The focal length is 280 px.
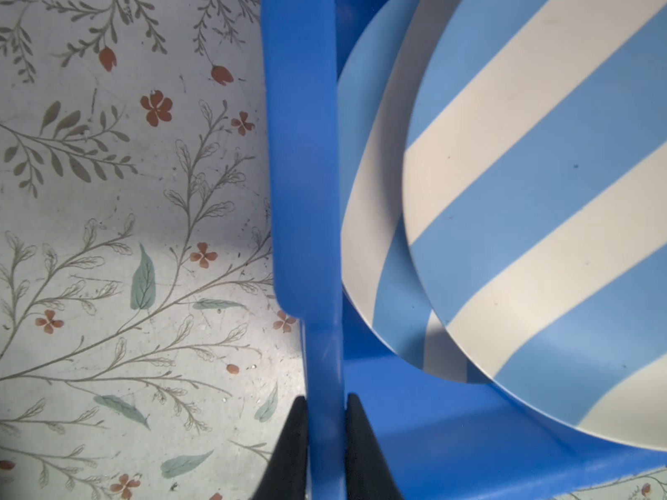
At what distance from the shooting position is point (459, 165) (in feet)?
0.363

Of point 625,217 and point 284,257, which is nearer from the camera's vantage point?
point 284,257

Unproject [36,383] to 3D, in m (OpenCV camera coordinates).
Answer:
(-0.167, 0.070, 0.152)

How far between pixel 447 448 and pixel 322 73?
0.458 ft

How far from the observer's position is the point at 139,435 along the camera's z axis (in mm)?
167

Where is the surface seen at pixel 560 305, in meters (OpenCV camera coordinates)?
(0.090, 0.021, 0.115)

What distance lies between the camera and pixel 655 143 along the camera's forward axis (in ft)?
0.326

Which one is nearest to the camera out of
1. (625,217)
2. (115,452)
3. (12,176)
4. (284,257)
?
(284,257)

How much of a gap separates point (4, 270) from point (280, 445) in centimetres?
18.1

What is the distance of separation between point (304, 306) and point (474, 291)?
0.076 m

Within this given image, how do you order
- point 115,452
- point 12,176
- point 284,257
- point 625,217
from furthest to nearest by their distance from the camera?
1. point 115,452
2. point 12,176
3. point 625,217
4. point 284,257

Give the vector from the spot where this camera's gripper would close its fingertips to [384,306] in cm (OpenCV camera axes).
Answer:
(2.8, -2.6, 4.3)

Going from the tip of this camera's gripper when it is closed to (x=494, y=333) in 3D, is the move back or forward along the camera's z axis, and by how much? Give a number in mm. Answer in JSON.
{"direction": "forward", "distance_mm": 26}

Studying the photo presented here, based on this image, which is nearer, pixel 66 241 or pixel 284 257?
pixel 284 257

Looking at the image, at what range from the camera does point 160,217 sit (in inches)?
6.22

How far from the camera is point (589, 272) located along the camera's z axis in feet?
0.363

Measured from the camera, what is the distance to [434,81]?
4.15 inches

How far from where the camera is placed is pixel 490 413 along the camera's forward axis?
0.449ft

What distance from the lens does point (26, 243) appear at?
0.145 metres

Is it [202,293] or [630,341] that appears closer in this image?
[630,341]

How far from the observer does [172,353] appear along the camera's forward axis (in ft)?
0.547

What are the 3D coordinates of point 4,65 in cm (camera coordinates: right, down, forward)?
(-16.5, -8.6, 13.5)

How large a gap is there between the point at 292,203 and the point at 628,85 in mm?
119

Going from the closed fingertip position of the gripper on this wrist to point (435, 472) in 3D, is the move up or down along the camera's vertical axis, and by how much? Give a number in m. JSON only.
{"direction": "down", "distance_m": 0.030}

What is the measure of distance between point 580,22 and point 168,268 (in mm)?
207

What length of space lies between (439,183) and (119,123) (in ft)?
0.548

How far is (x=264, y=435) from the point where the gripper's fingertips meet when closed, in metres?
0.119
